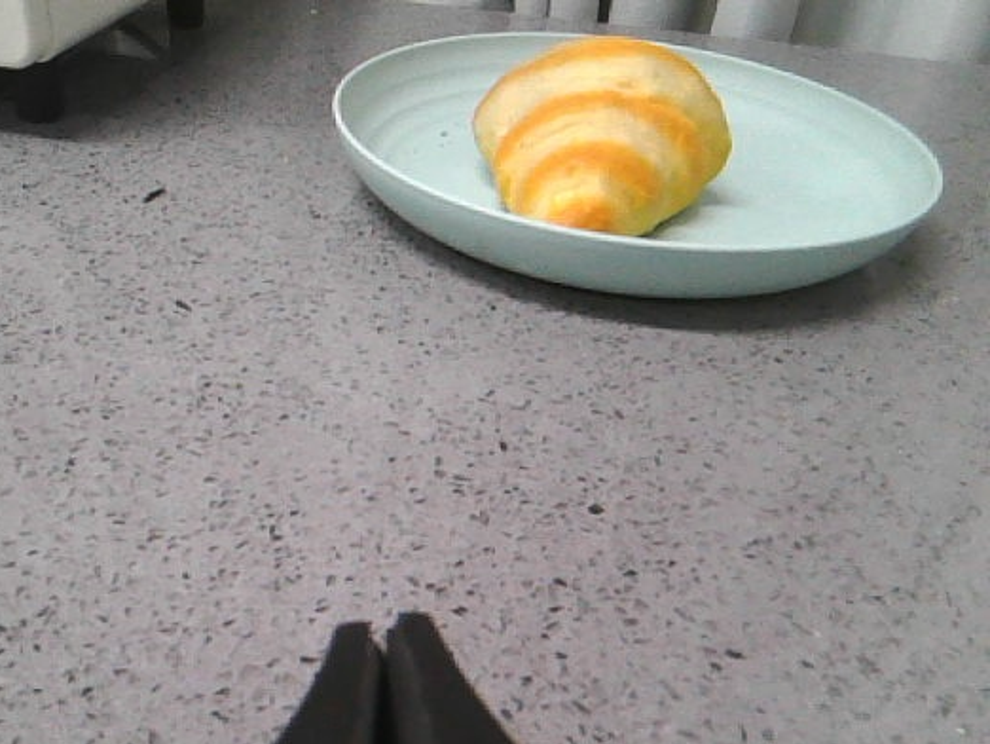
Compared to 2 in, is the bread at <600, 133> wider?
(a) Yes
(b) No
a

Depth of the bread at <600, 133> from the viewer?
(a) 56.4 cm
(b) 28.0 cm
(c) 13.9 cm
b

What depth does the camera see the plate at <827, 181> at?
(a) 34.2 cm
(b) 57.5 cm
a

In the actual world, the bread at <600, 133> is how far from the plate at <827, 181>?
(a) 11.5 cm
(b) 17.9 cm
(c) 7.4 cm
a

